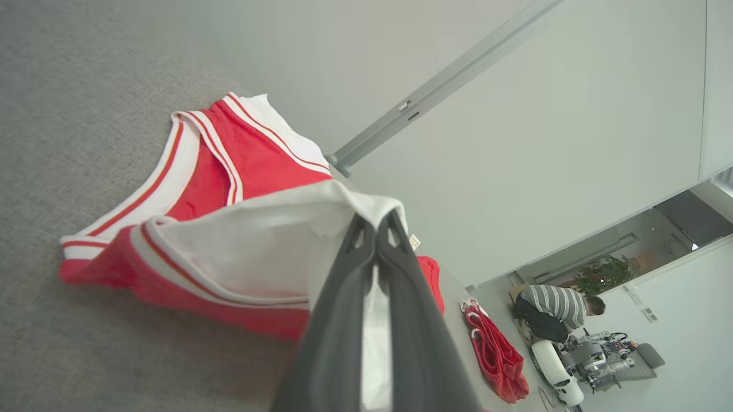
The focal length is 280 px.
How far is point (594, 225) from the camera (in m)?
1.038
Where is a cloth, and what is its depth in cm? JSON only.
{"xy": [556, 301], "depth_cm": 244.8}
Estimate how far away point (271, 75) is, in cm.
63.1
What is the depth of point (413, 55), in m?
0.622
